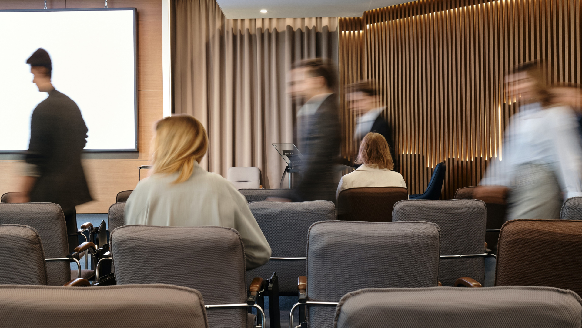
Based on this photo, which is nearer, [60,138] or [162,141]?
[162,141]

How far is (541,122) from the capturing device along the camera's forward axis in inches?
87.4

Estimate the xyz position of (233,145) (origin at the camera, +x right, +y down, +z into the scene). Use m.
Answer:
(-1.10, -0.35, 7.18)

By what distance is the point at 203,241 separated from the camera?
1.26 meters

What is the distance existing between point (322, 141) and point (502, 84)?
15.5ft

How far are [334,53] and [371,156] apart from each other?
178 inches

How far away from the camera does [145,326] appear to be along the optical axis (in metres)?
0.72

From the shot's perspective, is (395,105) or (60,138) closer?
(60,138)

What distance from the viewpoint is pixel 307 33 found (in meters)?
7.02

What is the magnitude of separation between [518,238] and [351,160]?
490 cm

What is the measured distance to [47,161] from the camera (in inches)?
97.5

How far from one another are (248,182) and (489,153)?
385 cm

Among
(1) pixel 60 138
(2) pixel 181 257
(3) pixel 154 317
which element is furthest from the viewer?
(1) pixel 60 138

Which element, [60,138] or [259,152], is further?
[259,152]

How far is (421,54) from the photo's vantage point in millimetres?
6398

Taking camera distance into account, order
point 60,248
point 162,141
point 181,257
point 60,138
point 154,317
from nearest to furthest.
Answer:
point 154,317 < point 181,257 < point 162,141 < point 60,248 < point 60,138

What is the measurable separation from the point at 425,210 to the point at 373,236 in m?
0.72

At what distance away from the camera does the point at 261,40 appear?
705 centimetres

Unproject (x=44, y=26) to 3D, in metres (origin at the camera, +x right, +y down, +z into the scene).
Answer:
(-4.28, -2.38, 6.55)

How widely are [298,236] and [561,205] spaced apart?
5.14 ft

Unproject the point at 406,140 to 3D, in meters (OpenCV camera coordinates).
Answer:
(2.02, -0.40, 6.61)

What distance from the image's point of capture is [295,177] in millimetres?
3080

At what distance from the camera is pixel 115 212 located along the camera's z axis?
7.36 ft
